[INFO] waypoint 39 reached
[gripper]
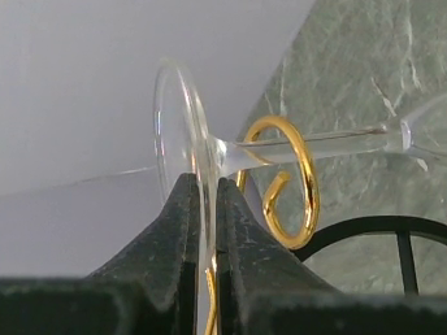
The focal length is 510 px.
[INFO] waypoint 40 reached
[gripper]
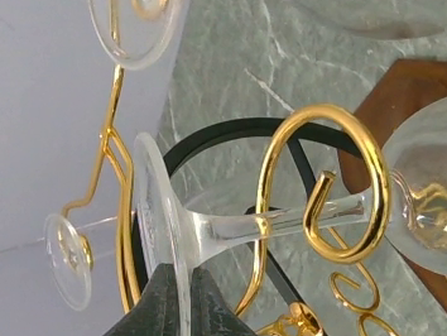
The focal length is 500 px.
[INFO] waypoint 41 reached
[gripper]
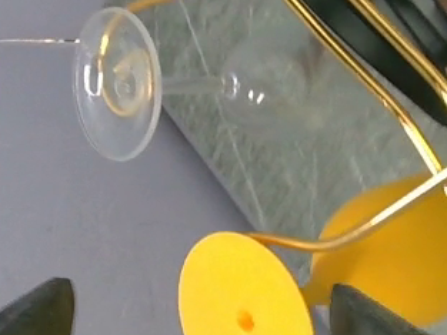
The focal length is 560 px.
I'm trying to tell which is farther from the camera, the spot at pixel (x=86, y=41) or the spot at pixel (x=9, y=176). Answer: the spot at pixel (x=9, y=176)
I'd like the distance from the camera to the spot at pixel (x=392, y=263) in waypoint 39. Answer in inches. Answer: around 20.1 inches
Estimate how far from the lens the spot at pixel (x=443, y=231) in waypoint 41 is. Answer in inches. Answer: around 10.8 inches
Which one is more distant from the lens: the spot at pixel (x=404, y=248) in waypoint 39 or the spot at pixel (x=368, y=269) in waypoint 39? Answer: the spot at pixel (x=368, y=269) in waypoint 39
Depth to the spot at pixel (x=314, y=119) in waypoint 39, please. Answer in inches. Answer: around 23.1 inches
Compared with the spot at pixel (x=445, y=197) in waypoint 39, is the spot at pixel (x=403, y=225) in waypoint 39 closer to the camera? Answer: yep
